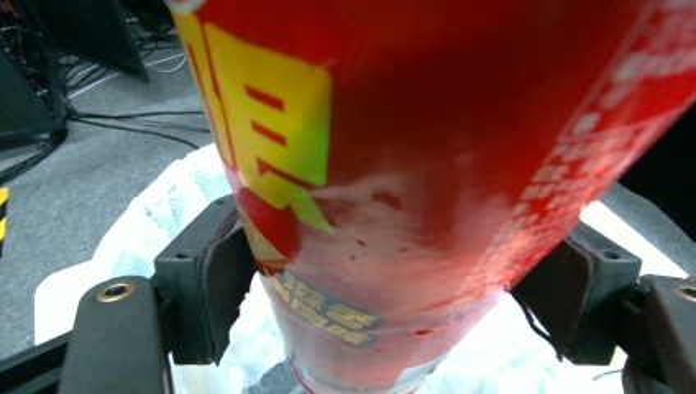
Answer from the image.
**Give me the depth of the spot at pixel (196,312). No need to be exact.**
0.07 m.

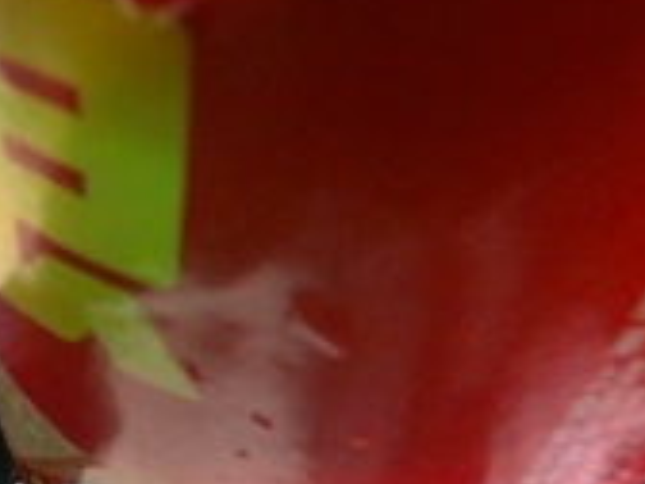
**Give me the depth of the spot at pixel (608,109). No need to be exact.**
0.04 m.

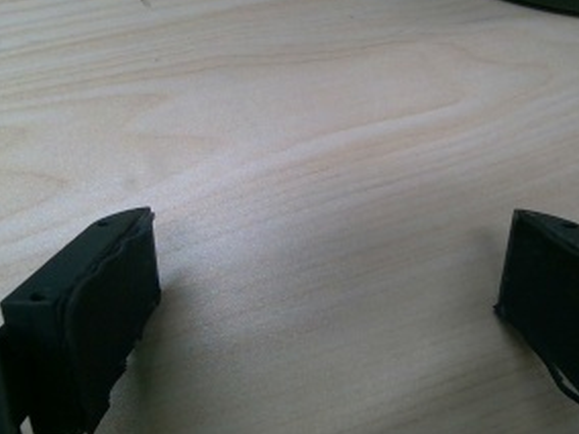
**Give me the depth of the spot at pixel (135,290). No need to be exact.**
0.08 m.

